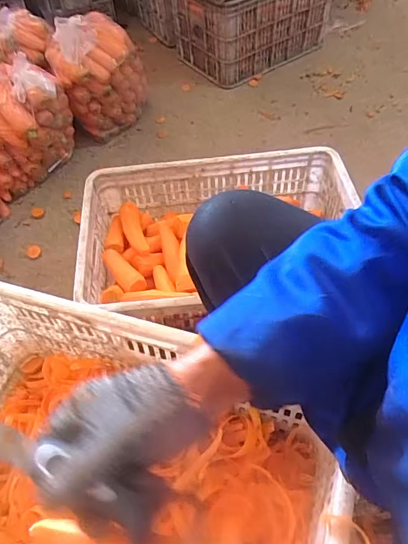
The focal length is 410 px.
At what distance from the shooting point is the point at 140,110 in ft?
4.659

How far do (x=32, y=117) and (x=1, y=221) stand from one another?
0.985 feet

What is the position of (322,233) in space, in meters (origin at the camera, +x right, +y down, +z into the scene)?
(0.101, -0.033, 0.353)

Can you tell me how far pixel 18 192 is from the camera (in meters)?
1.257

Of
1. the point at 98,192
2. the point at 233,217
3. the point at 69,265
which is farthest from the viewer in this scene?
the point at 69,265

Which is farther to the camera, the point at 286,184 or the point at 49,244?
the point at 49,244

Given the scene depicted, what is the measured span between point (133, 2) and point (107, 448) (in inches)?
94.58

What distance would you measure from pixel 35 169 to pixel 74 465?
115.5cm

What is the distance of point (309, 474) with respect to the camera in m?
0.658

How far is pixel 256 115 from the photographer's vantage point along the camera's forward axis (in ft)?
4.781

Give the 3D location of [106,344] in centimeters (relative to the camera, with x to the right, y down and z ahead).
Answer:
(-15.8, 11.7, 66.7)

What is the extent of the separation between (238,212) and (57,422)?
11.02 inches

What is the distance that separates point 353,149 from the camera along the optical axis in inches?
51.51

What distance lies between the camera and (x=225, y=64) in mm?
1570

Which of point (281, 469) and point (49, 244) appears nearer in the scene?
point (281, 469)

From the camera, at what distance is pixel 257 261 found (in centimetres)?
46.0

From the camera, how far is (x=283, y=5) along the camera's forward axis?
1498 millimetres

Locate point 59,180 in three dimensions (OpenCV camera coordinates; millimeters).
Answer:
(-456, -290, 1314)

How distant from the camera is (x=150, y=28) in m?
1.934

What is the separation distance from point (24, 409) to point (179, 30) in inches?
60.88

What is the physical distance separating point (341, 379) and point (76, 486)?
208 mm

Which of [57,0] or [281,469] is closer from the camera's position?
[281,469]

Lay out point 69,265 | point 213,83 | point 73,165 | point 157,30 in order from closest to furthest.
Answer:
1. point 69,265
2. point 73,165
3. point 213,83
4. point 157,30
